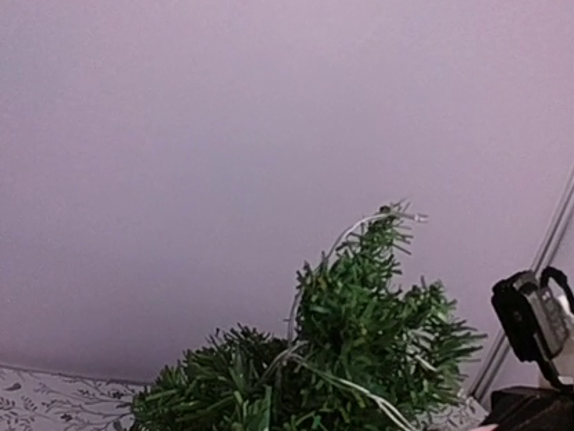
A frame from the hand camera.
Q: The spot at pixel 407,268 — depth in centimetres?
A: roughly 78.3 cm
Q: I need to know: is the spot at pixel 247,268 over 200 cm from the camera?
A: no
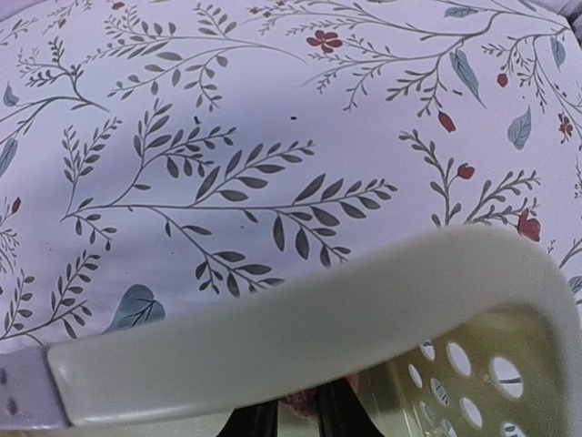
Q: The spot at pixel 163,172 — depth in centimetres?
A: roughly 11.6 cm
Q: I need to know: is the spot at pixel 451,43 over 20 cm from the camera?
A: no
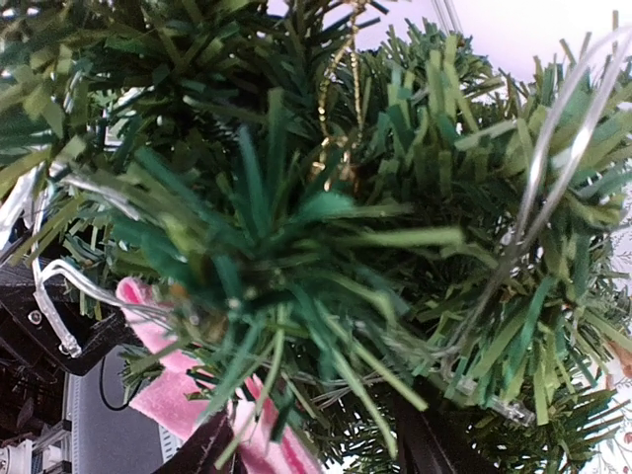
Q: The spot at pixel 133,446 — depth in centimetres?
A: roughly 45.9 cm
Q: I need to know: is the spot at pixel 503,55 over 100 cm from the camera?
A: no
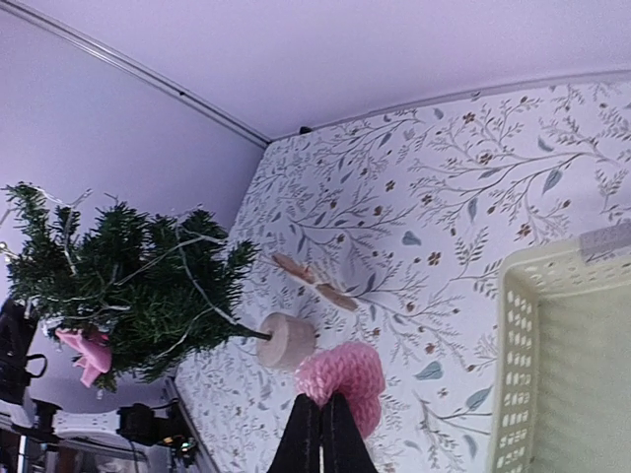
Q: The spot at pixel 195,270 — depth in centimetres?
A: roughly 32.7 cm
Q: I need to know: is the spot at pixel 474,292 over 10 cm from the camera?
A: yes
